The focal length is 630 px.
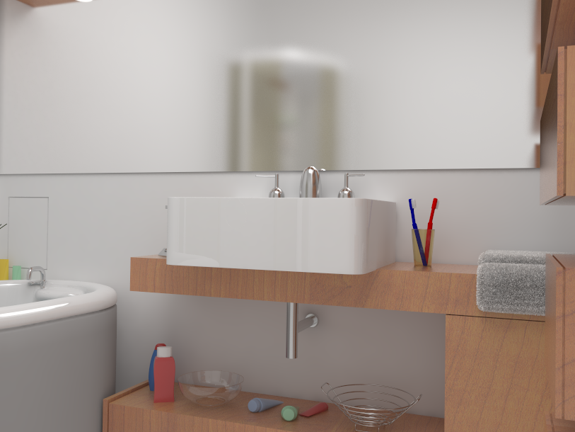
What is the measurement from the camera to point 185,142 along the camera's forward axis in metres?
2.59

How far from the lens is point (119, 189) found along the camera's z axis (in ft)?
8.89

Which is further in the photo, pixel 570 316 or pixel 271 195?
pixel 271 195

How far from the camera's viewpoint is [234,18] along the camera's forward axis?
251 centimetres

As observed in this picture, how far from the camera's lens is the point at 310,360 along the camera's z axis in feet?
7.91

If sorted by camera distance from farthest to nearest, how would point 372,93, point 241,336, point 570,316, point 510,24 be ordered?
point 241,336 > point 372,93 > point 510,24 > point 570,316

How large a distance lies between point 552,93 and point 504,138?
1008 mm

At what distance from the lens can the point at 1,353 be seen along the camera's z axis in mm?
1882

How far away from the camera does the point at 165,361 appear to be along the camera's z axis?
2.33 metres

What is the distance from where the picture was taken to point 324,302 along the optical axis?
6.63 ft

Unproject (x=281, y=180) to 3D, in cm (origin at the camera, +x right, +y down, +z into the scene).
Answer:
(-3, -14, 245)

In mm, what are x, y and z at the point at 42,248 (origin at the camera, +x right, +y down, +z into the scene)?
(-1132, 149, 2850)

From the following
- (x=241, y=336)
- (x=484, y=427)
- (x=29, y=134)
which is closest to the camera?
(x=484, y=427)

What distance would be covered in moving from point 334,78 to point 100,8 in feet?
3.77

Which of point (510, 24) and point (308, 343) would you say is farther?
point (308, 343)

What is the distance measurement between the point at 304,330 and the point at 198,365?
1.61 ft

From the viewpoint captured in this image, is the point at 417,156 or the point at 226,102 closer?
the point at 417,156

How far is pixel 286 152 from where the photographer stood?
2.44m

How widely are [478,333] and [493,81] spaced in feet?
2.88

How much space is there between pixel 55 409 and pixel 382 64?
5.48 ft

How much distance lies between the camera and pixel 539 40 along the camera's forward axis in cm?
213

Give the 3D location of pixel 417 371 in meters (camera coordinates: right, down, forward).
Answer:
(0.46, 0.55, 2.28)

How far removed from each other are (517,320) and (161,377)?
49.8 inches
